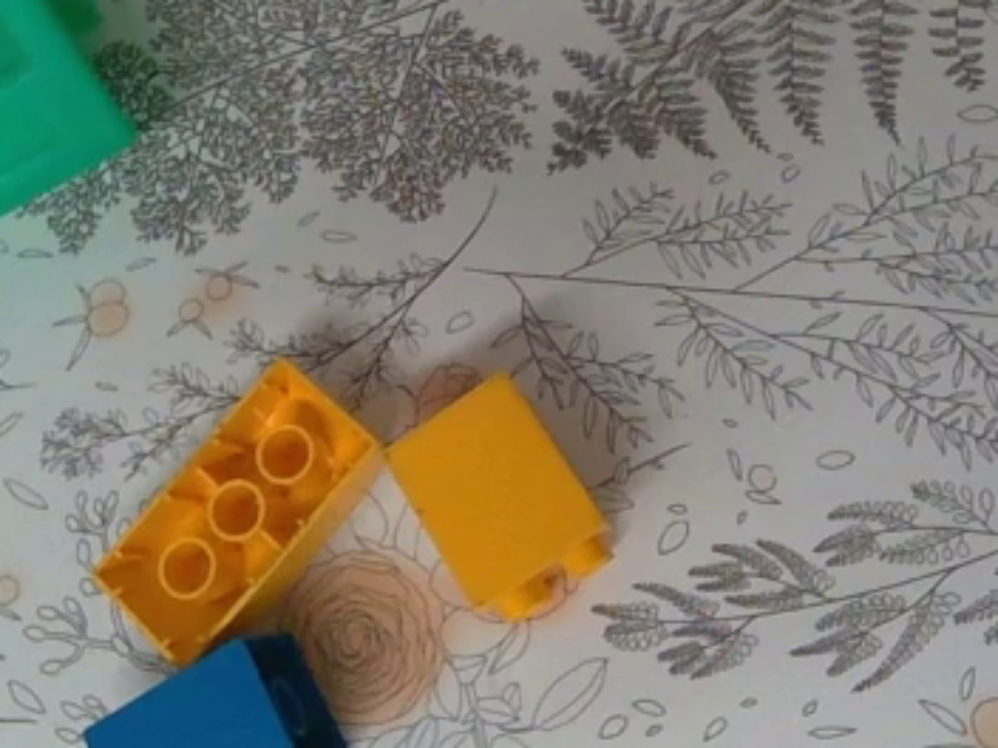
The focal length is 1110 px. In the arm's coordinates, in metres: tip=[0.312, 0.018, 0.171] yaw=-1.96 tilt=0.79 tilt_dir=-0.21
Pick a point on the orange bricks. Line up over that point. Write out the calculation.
Orange bricks: pixel (236, 511)
Spot straight below the gripper: (630, 656)
Error right in the image ≈ -0.086 m
Error up in the image ≈ 0.032 m
Image right, in the arm's axes = (cos(yaw), sin(yaw)) = (cos(-1.96), sin(-1.96)) = (-0.379, -0.925)
Image up, in the arm's axes = (-sin(yaw), cos(yaw)) = (0.925, -0.379)
Move = error right * image right + error up * image up = -0.086 * (-0.379, -0.925) + 0.032 * (0.925, -0.379) = (0.062, 0.067) m
Goal = tip + move = (0.312, 0.018) + (0.062, 0.067) = (0.374, 0.085) m
Length of the move = sqrt(0.062^2 + 0.067^2) = 0.091 m
Lined up before the move (within 0.02 m)? 0.091 >= 0.02, so no
